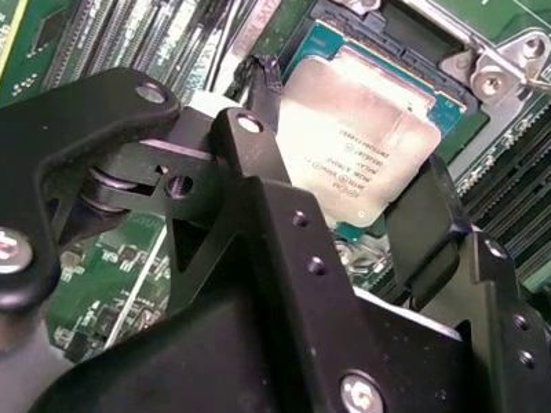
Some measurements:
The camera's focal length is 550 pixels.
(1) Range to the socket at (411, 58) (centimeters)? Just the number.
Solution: 13.8
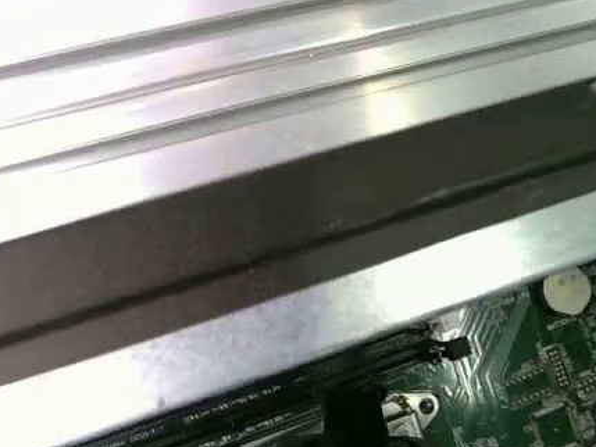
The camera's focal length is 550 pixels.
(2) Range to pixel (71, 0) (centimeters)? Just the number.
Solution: 21.8
